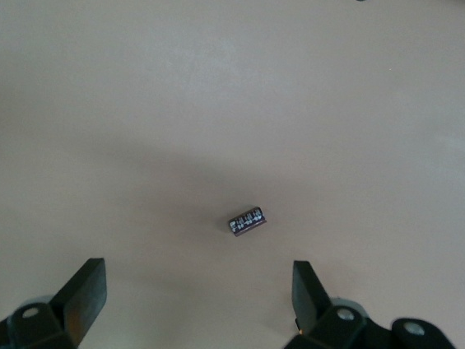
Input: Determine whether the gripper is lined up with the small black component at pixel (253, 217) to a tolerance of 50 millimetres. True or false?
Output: False
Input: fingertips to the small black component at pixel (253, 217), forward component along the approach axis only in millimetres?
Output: Approx. 388 millimetres
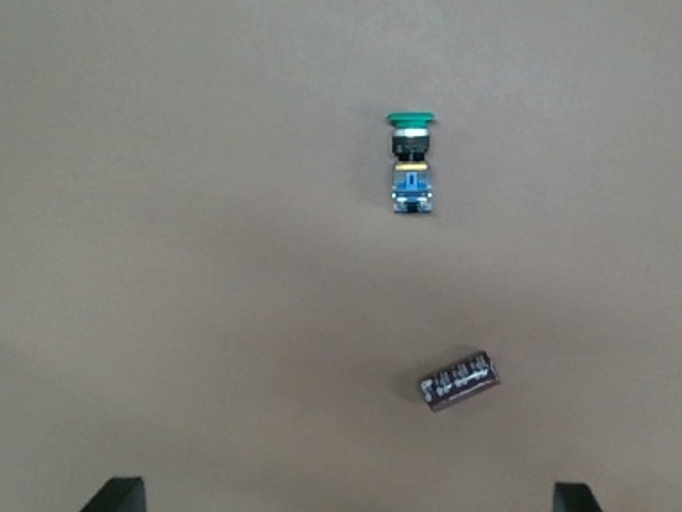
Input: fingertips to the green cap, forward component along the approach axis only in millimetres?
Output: Approx. 390 millimetres
